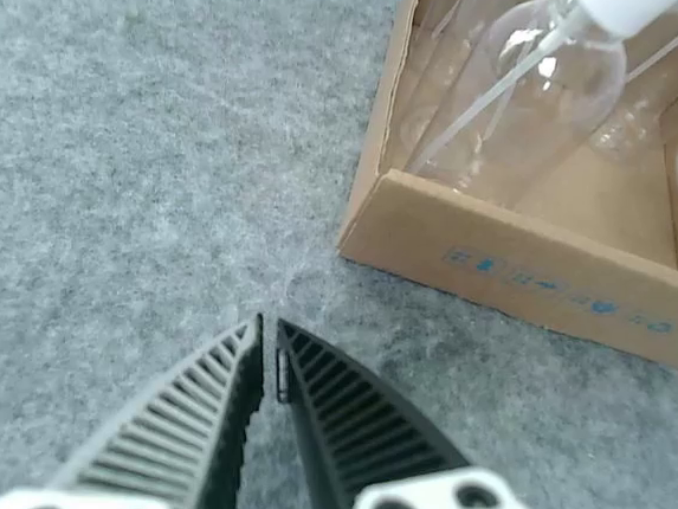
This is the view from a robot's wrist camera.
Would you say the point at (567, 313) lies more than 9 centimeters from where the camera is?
yep
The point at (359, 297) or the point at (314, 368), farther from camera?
point at (359, 297)
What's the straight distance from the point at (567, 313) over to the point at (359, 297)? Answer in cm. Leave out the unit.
7.0
